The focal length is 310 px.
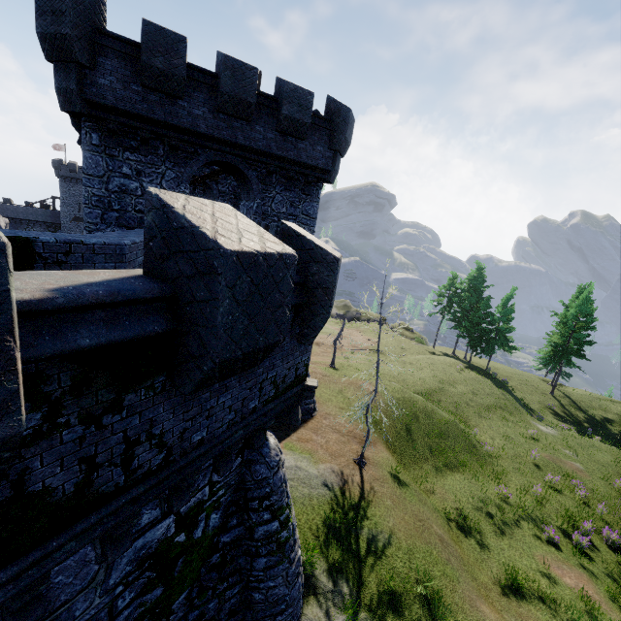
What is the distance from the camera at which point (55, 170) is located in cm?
6294

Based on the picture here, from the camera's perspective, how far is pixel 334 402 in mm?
19297

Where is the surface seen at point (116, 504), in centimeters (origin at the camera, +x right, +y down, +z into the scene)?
(-225, 225, 361)

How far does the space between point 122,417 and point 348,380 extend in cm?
2004

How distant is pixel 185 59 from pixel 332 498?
16757 mm

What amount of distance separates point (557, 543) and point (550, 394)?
3020 centimetres

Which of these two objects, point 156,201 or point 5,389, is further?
point 156,201

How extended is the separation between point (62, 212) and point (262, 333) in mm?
82986

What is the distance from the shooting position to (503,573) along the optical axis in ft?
38.6

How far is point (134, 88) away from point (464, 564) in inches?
818

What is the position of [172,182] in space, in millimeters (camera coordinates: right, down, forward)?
(-5535, -5108, 12430)

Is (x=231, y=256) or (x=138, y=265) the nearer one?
(x=231, y=256)

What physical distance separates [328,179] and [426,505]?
15.6m

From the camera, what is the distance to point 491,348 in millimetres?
36688

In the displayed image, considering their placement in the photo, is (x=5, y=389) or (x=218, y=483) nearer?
(x=5, y=389)

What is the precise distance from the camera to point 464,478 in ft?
55.1

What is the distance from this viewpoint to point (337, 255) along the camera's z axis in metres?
6.05

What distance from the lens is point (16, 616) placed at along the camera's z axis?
336cm

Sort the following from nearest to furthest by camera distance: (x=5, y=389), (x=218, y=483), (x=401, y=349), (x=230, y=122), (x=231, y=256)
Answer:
1. (x=5, y=389)
2. (x=231, y=256)
3. (x=218, y=483)
4. (x=230, y=122)
5. (x=401, y=349)

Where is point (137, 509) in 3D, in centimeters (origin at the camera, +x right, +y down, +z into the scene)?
(-227, 261, 407)

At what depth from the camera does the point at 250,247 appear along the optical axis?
3518 millimetres

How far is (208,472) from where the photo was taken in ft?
19.2

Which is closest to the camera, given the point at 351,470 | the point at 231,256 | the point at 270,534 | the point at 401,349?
the point at 231,256
